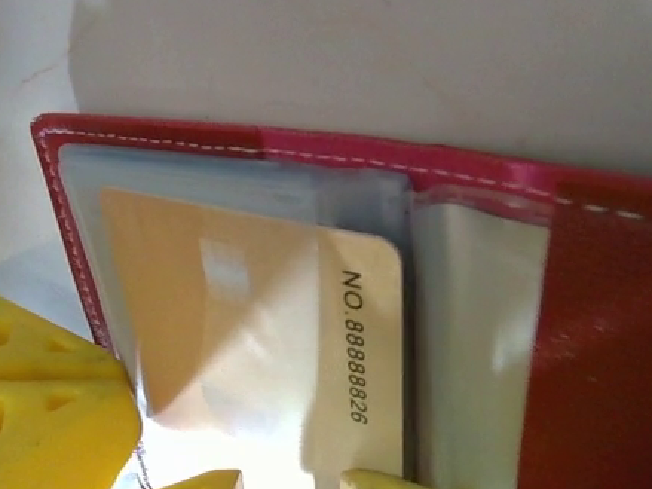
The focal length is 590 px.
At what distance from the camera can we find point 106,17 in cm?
9.8

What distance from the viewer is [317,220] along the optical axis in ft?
0.254

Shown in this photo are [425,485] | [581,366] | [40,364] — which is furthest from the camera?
[40,364]

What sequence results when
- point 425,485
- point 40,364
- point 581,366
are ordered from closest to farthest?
point 581,366
point 425,485
point 40,364

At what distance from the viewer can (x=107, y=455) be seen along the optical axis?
10.8cm

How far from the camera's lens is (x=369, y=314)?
0.078 metres

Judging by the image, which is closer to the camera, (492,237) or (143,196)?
(492,237)

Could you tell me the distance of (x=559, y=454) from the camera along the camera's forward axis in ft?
0.229

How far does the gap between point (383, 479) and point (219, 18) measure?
0.228 ft

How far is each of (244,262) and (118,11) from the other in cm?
4.6

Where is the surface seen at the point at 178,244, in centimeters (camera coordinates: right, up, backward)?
(-2.4, 0.0, -9.6)

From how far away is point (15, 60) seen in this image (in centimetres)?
12.1

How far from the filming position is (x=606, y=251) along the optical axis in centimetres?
5.9

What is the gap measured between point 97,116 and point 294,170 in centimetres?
4.9

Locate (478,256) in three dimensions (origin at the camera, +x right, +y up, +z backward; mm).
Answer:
(17, -1, -68)

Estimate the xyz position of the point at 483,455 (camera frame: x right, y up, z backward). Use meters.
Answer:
(0.021, -0.028, -0.078)

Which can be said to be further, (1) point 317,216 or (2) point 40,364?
(2) point 40,364

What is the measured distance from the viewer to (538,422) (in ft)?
0.231

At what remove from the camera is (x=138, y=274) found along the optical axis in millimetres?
106

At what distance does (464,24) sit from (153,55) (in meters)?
0.053

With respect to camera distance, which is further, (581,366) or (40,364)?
(40,364)
